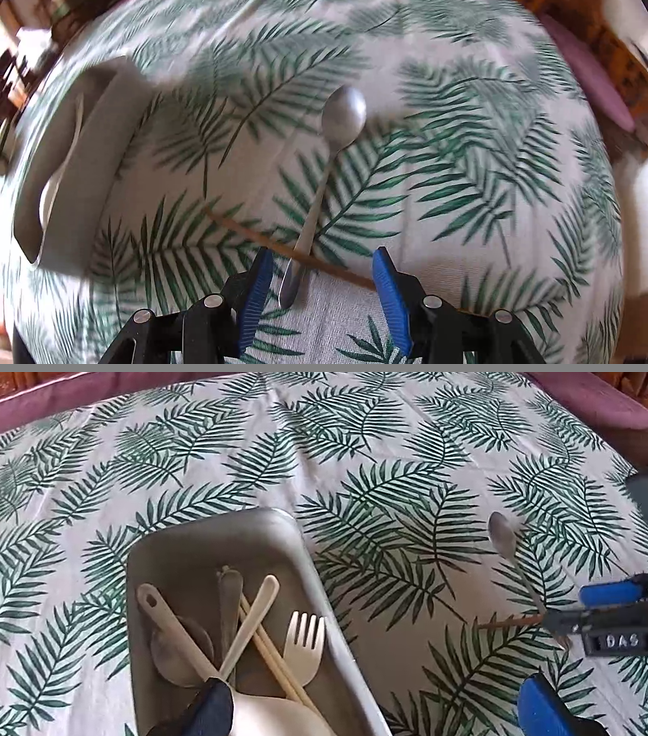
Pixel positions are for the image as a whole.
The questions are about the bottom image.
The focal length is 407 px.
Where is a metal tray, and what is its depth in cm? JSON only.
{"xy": [347, 708], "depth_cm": 24.5}
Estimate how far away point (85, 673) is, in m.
0.229
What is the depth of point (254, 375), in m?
0.558
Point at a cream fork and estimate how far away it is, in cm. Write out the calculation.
Position in the image: (304, 642)
Edges: (283, 645), (322, 654)
Span in the image = sqrt((322 - 283)**2 + (654 - 645)**2) = 40 px
True span ~ 2.6 cm
Distance from the camera = focal length * true span / span in the image = 407 * 2.6 / 40 = 26.5 cm
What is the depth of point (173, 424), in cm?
44.9
